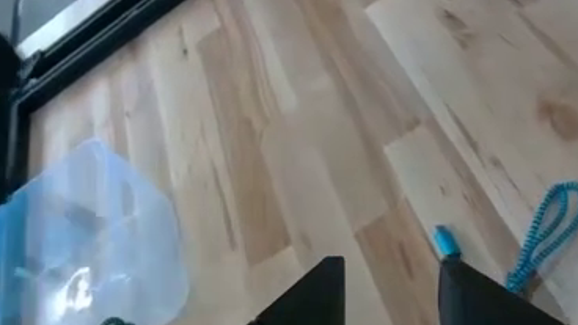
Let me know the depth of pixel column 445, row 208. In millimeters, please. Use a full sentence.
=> The depth of pixel column 445, row 208 is 315 millimeters.
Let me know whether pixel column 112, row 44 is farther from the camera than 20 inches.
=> Yep.
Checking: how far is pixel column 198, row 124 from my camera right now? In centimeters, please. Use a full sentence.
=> From the lens, pixel column 198, row 124 is about 49.4 centimeters away.
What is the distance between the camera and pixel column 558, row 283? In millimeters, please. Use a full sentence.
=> In camera coordinates, pixel column 558, row 283 has a depth of 255 millimeters.
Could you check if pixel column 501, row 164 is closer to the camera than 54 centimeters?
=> Yep.
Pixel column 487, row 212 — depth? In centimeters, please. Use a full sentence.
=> The camera is separated from pixel column 487, row 212 by 29.7 centimeters.
